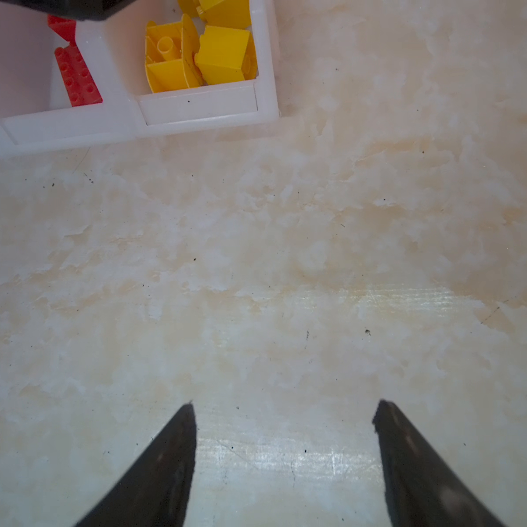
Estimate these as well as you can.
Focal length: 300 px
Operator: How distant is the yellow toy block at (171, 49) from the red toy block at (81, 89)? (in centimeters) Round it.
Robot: Going straight from the red toy block at (81, 89) to the yellow toy block at (171, 49) covers 10 cm.
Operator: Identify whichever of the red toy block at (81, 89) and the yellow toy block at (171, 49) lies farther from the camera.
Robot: Of the pair the red toy block at (81, 89) and the yellow toy block at (171, 49), the one farther out is the red toy block.
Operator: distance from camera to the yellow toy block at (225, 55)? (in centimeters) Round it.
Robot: The distance between the lens and the yellow toy block at (225, 55) is 23 cm.
